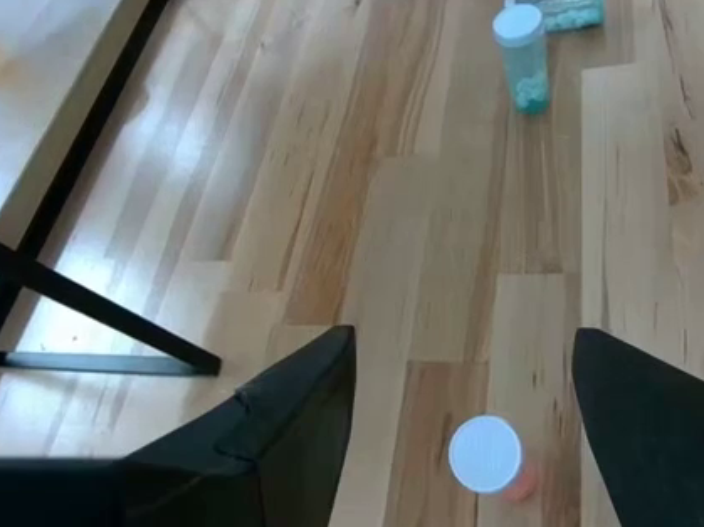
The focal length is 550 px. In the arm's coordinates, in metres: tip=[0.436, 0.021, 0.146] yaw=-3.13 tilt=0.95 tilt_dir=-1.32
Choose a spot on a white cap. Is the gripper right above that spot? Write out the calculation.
White cap: at (484, 455)
Spot straight below the gripper: (563, 485)
Offset right in the picture ≈ -0.020 m
Offset up in the picture ≈ 0.001 m
Picture right, in the arm's axes = (cos(yaw), sin(yaw)) = (cos(-3.13), sin(-3.13)) = (-1.000, -0.012)
Picture up, in the arm's axes = (-sin(yaw), cos(yaw)) = (0.012, -1.000)
Move = offset right × picture right + offset up × picture up = -0.020 × (-1.000, -0.012) + 0.001 × (0.012, -1.000) = (0.020, -0.001) m
Goal = tip + move = (0.436, 0.021) + (0.020, -0.001) = (0.456, 0.020) m
Distance to move = √(0.020² + (-0.001)²) = 0.02002 m
Lined up (within 0.02 m)? 0.02002 ≥ 0.02, so no
